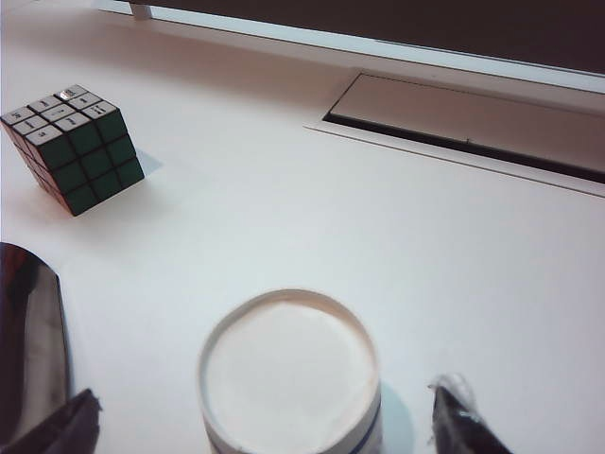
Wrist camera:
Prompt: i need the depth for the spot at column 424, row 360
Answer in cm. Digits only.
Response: 21.6

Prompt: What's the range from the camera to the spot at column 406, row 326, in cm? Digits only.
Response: 23.0

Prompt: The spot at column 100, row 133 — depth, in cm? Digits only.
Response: 28.6

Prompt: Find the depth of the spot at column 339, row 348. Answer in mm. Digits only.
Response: 129

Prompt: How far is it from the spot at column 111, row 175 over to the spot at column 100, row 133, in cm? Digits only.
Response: 3.2

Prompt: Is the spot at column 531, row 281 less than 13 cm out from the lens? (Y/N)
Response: N

